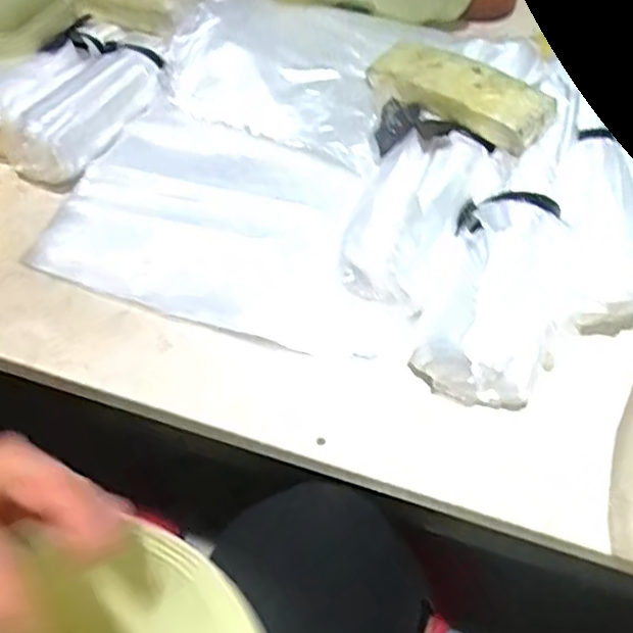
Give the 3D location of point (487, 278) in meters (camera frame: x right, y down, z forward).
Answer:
(0.126, -0.028, 0.477)

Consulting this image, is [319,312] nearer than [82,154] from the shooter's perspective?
Yes

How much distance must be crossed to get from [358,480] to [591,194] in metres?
0.303

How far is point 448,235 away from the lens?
1.674 feet

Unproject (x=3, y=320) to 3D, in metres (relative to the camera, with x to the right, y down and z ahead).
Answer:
(-0.254, 0.003, 0.526)

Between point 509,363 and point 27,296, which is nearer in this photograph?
point 509,363

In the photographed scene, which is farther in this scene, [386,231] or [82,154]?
[82,154]

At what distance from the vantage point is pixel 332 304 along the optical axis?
0.522 meters

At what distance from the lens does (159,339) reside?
517mm

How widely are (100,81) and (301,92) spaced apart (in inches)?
7.64

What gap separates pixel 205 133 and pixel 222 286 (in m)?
0.163

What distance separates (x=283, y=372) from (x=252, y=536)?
0.125 metres

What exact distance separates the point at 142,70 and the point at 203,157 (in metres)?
0.125

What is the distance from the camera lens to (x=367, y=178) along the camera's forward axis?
0.555m

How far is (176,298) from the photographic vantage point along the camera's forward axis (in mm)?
525

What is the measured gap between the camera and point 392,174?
532mm

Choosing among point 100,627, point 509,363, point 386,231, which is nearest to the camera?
point 100,627

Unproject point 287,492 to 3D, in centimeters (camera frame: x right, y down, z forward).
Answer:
(-1.9, 11.8, 43.3)

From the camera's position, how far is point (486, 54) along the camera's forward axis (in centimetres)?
61.6

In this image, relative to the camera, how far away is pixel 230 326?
0.513 m

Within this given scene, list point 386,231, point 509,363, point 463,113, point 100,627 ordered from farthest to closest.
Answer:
point 463,113 > point 386,231 > point 509,363 > point 100,627

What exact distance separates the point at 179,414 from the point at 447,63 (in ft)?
1.271

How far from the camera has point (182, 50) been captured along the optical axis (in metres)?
0.641
